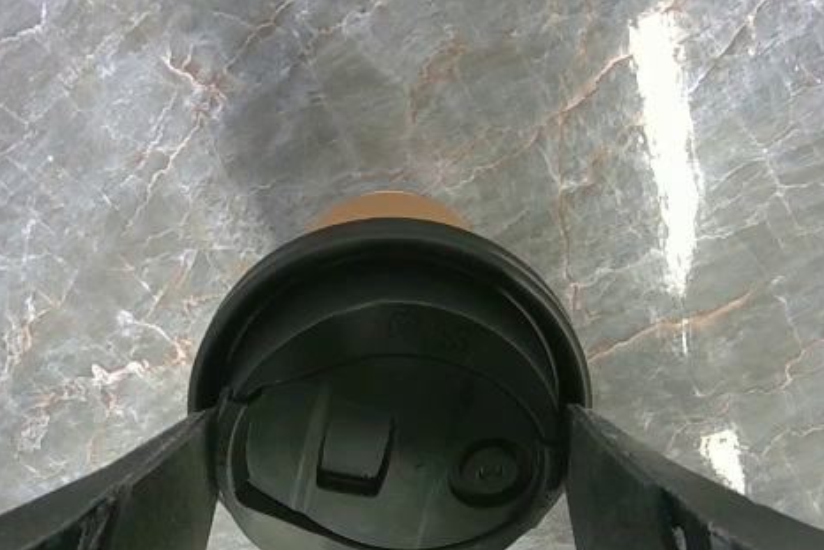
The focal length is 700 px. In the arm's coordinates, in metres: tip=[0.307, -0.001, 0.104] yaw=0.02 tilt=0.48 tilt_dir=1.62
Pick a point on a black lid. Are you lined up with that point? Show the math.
Black lid: pixel (391, 368)
Spot straight below the gripper: (391, 426)
Gap right in the image ≈ 0.000 m
Gap up in the image ≈ 0.020 m
Image right, in the arm's axes = (cos(yaw), sin(yaw)) = (cos(0.02), sin(0.02)) = (1.000, 0.020)
Image up, in the arm's axes = (-sin(yaw), cos(yaw)) = (-0.020, 1.000)
Move = gap right × image right + gap up × image up = 0.000 × (1.000, 0.020) + 0.020 × (-0.020, 1.000) = (0.000, 0.020) m
Target = tip + move = (0.307, -0.001) + (0.000, 0.020) = (0.307, 0.019) m
Distance to move = √(0.000² + 0.020²) = 0.02000 m
Lined up (within 0.02 m)? 0.02000 ≥ 0.02, so no
